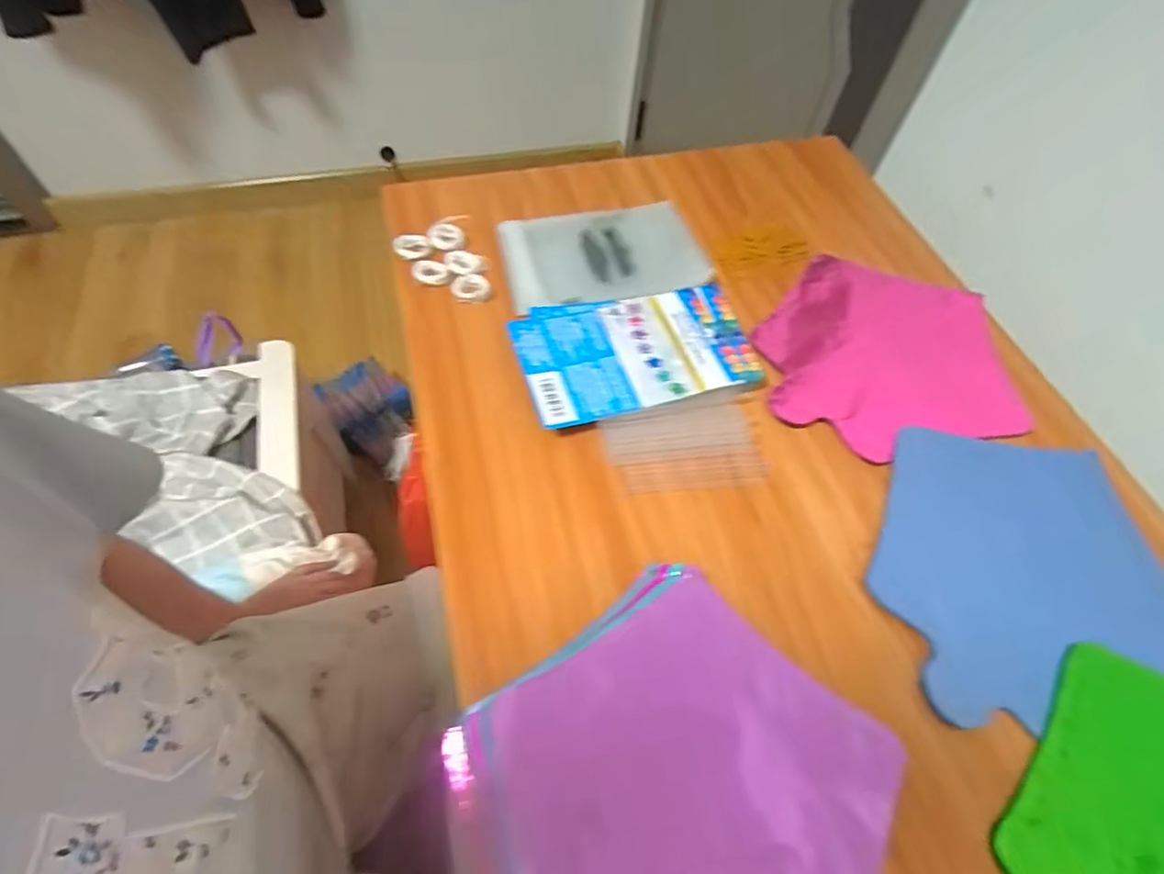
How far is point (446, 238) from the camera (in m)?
0.552
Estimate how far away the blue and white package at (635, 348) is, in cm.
48.8
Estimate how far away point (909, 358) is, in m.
0.503
